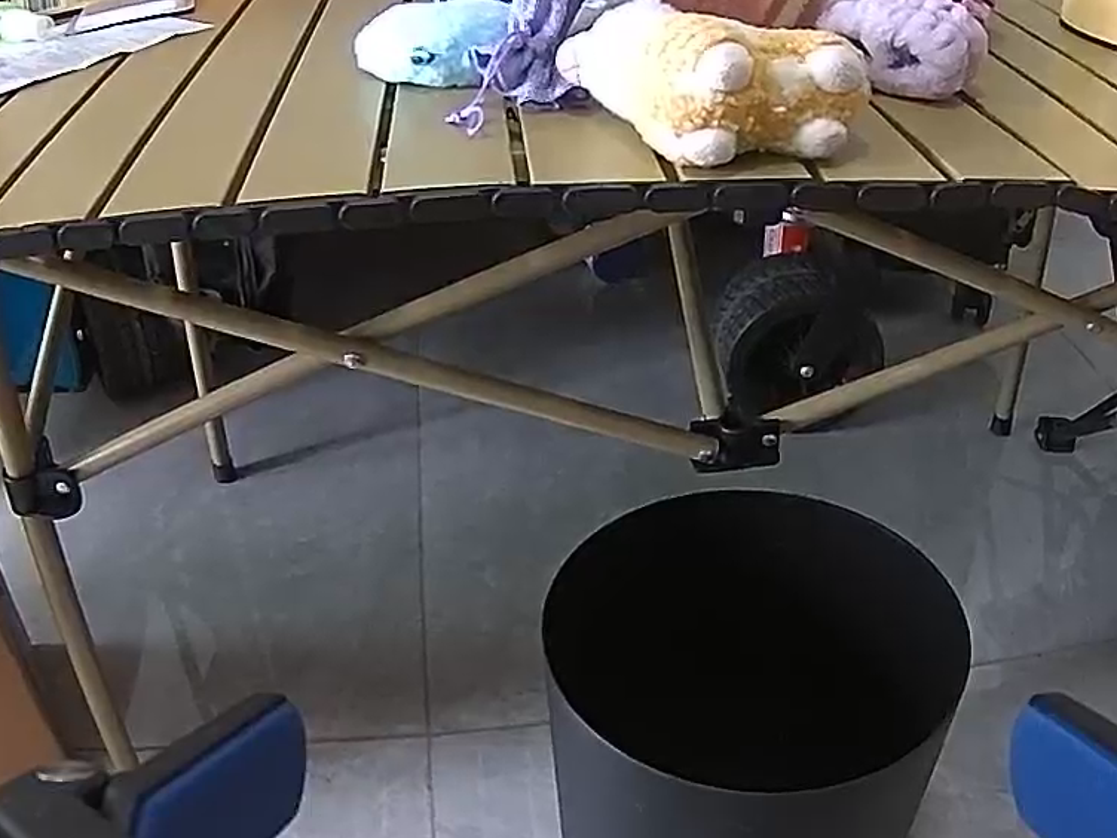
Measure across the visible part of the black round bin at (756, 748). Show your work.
Actual size ≈ 18.5 cm
Edge pixels: (553, 749), (942, 749)
Size in pixels = 942 - 553 = 389 px
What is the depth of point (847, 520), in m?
0.63
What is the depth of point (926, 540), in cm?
103.9
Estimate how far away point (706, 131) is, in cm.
43.3
